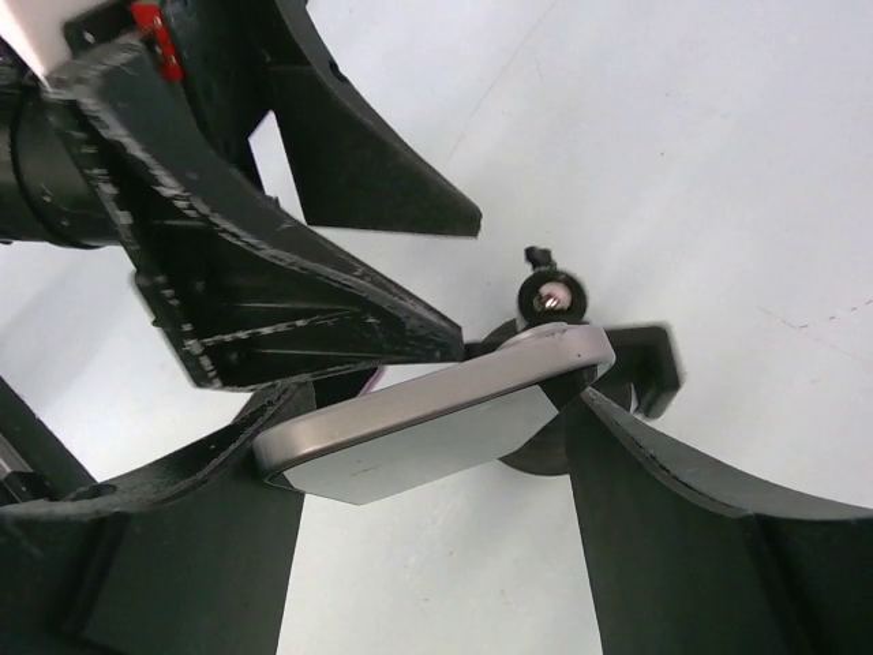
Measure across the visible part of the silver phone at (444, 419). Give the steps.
Actual size ≈ 7.2 cm
Edges: (274, 483), (614, 357)
Size in the image = sqrt((614 - 274)^2 + (483 - 357)^2) = 363 px
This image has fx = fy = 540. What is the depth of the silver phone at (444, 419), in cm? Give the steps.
Distance = focal length * actual size / size in the image = 540 * 7.2 / 363 = 10.7 cm
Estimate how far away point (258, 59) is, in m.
0.18
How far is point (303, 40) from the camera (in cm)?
18.0
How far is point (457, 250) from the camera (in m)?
0.41
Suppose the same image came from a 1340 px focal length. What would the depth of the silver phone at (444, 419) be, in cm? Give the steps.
Distance = focal length * actual size / size in the image = 1340 * 7.2 / 363 = 26.6 cm
